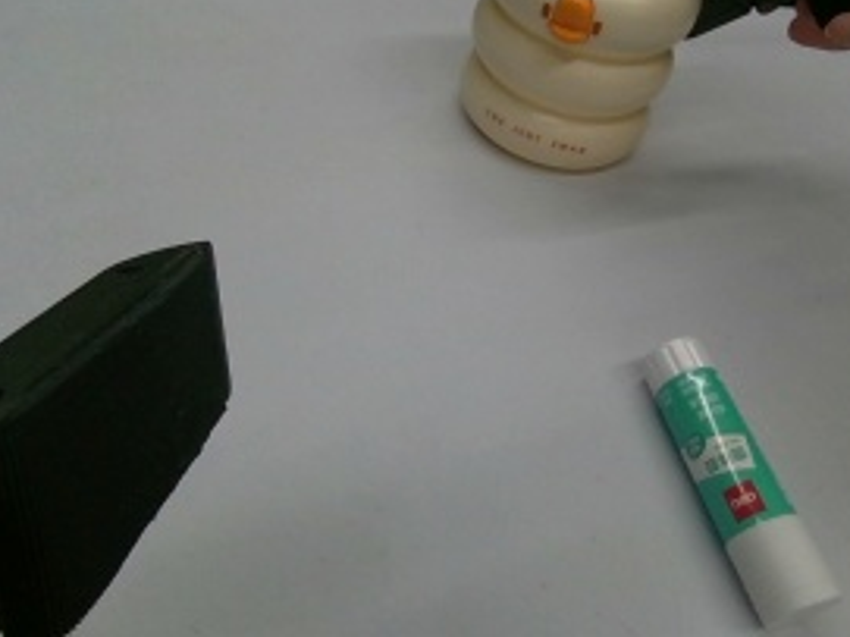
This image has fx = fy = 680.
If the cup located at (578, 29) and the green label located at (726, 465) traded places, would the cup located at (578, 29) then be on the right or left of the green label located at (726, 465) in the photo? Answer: right
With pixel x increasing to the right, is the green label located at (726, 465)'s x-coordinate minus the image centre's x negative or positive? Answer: positive
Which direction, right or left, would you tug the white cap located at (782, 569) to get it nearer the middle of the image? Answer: left
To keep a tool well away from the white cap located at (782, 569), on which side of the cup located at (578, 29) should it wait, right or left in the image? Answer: left
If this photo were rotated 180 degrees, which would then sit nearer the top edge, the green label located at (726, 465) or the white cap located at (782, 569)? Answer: the white cap
